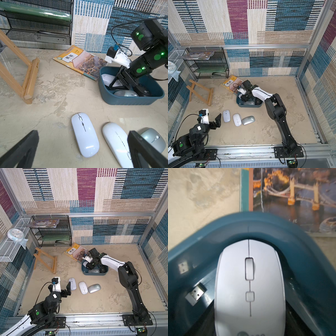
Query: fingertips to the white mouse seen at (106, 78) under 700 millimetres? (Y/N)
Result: Y
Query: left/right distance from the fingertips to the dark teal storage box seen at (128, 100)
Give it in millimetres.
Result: 159 millimetres right
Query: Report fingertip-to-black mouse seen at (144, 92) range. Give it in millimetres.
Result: roughly 380 millimetres
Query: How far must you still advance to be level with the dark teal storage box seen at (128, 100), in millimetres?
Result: roughly 209 millimetres
